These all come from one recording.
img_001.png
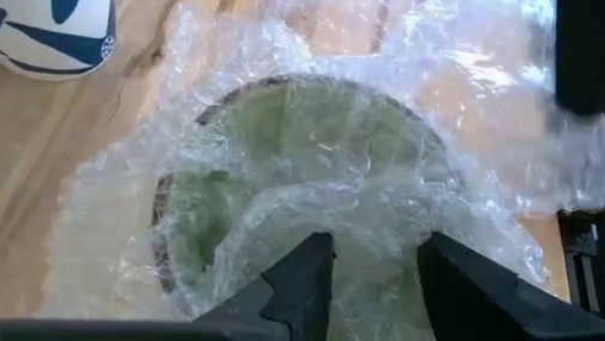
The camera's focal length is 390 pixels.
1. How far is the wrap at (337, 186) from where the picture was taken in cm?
~10.7 cm.
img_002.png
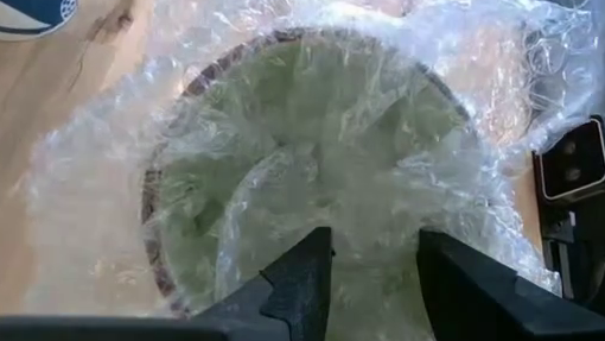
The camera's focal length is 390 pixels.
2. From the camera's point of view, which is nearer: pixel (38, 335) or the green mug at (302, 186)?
Pixel (38, 335).
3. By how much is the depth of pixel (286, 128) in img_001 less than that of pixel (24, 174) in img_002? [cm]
6.2 cm.
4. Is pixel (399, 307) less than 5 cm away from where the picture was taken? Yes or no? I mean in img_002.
No.
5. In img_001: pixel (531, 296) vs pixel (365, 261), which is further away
Pixel (365, 261).
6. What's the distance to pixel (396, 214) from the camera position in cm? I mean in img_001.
~10.2 cm.
